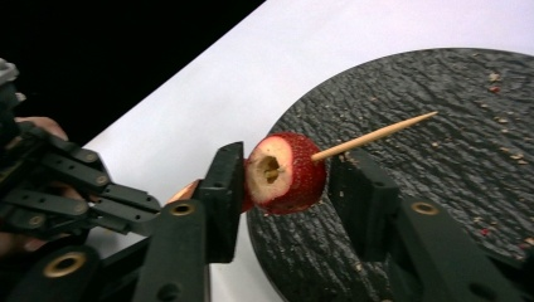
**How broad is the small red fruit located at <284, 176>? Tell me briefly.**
Looks like 2.9 centimetres.

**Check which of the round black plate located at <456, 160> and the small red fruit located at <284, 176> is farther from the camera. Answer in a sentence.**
The more distant is the round black plate.

